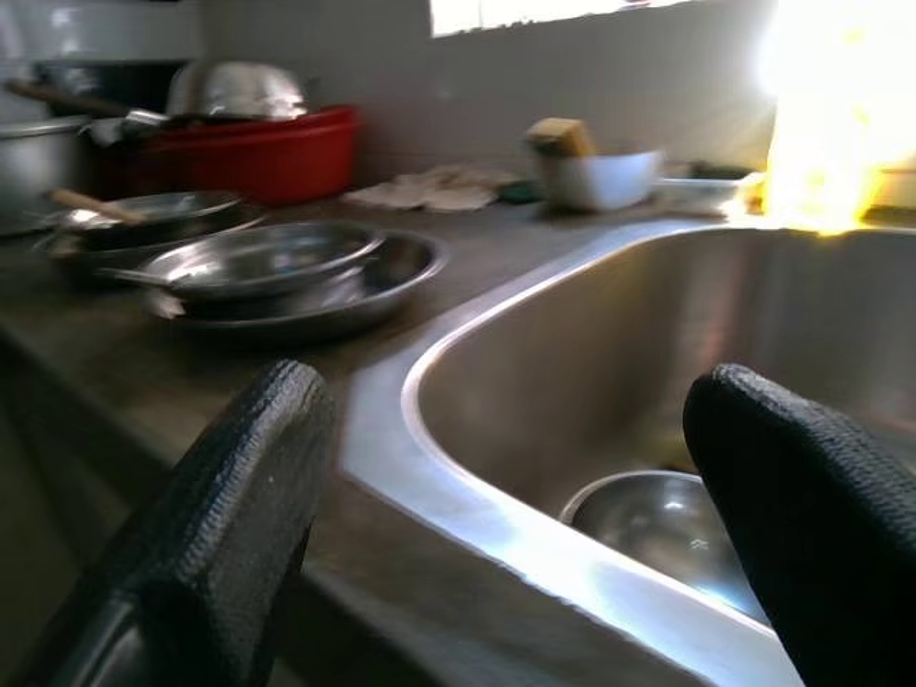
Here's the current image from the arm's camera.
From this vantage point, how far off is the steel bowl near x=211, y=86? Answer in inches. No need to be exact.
30
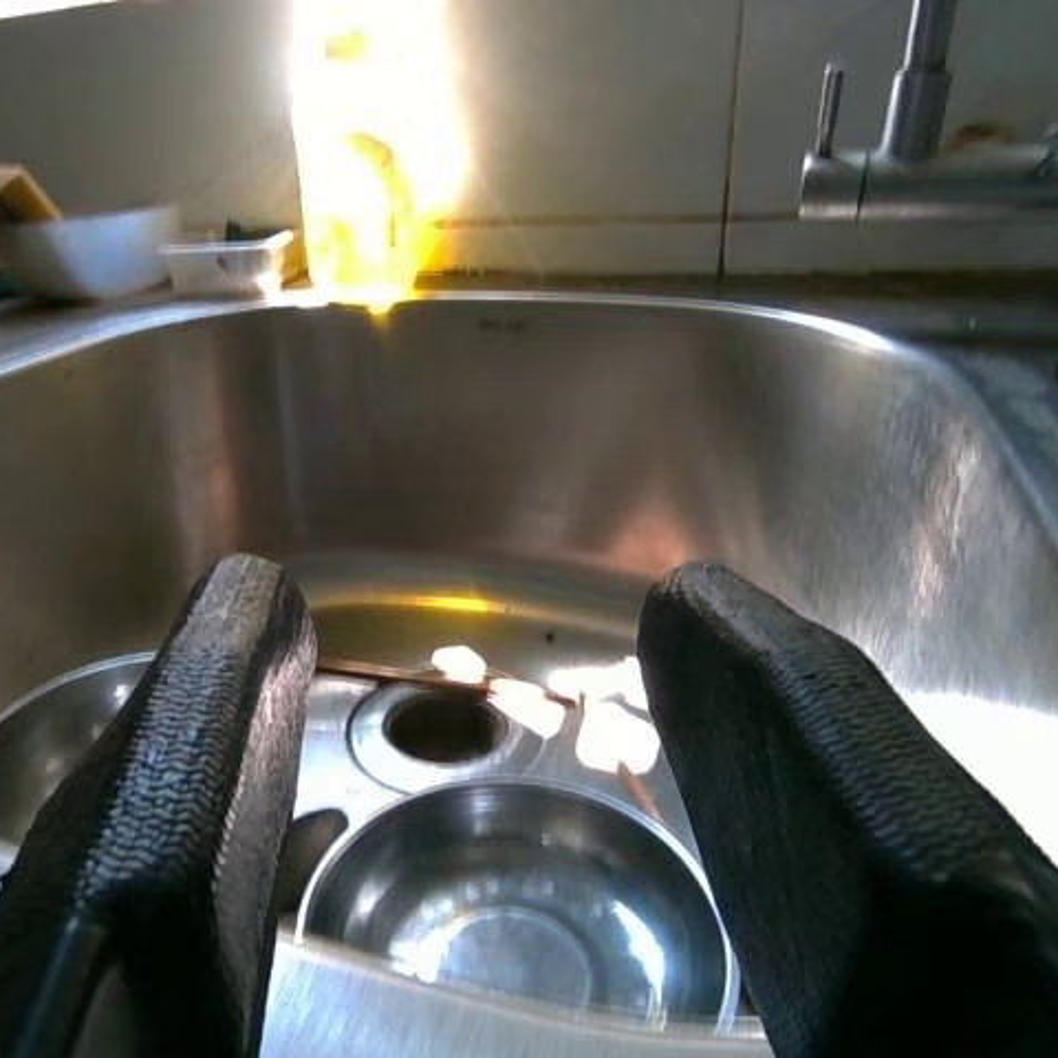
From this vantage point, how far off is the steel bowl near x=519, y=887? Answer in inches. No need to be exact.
15
